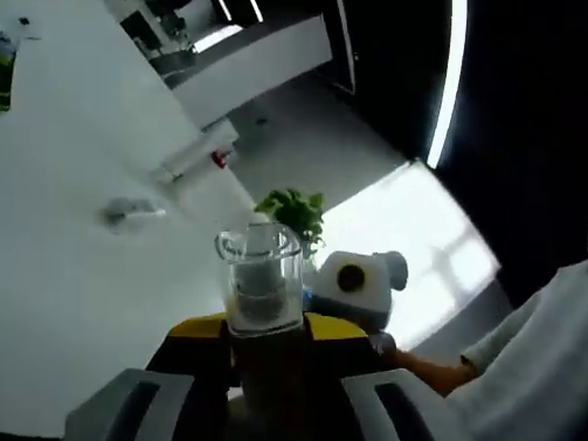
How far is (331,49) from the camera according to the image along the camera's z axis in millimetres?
2903

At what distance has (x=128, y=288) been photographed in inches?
8.79

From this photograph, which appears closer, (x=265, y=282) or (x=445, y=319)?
(x=265, y=282)

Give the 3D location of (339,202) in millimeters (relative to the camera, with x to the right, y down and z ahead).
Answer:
(525, -197, 2816)

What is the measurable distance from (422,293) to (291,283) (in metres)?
2.641

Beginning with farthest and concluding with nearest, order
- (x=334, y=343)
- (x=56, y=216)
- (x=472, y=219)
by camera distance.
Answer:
(x=472, y=219) > (x=56, y=216) > (x=334, y=343)

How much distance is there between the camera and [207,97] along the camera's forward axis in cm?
258.9

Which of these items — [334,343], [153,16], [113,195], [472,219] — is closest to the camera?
[334,343]

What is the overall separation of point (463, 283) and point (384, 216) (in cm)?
121.0

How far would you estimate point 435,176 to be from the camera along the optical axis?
2.694m

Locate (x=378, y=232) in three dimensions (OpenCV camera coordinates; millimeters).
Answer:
(919, 135, 2599)

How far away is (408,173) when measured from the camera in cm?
278.5

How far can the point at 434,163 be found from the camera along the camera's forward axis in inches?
93.01

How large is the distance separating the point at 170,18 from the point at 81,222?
398.0 cm

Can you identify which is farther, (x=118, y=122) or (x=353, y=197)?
(x=353, y=197)

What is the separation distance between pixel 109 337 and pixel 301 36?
331.5 cm

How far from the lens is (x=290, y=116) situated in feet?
11.355

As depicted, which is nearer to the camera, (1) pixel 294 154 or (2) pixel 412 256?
(2) pixel 412 256

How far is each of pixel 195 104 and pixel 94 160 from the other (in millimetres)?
2822

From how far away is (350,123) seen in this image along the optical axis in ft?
10.600

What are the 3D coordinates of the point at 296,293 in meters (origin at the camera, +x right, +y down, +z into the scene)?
(0.001, 0.026, 0.088)

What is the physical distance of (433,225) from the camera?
8.162 feet

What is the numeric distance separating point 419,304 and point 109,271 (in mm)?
2612
